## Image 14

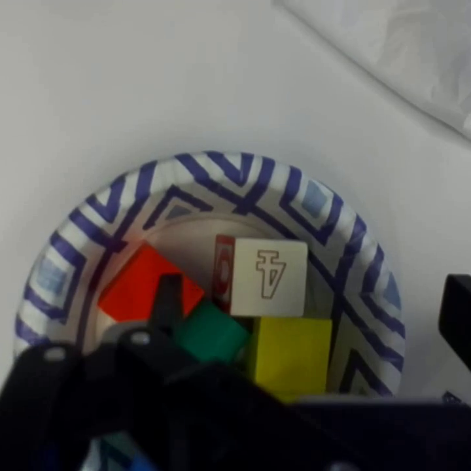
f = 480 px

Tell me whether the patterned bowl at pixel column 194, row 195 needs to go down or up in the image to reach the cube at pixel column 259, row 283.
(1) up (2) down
(2)
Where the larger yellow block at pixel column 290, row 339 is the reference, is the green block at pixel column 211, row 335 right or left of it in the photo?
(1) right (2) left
(2)
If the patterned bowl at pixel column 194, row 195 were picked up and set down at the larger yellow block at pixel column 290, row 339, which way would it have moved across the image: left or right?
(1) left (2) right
(2)
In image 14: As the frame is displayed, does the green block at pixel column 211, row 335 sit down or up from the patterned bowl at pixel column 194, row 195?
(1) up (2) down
(2)
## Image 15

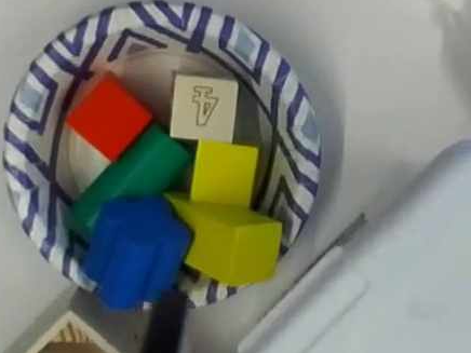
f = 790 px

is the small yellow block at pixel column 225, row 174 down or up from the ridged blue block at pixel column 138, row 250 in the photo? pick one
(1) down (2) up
(2)
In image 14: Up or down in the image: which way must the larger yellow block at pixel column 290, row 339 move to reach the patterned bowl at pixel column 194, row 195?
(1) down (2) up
(2)
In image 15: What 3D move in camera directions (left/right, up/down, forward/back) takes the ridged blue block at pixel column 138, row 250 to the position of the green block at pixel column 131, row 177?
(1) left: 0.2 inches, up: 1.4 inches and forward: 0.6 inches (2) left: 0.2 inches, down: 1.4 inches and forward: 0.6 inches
(1)
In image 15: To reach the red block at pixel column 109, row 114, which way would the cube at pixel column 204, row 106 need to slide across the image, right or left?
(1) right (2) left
(2)
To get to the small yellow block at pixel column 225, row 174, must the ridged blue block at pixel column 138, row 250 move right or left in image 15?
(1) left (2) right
(2)
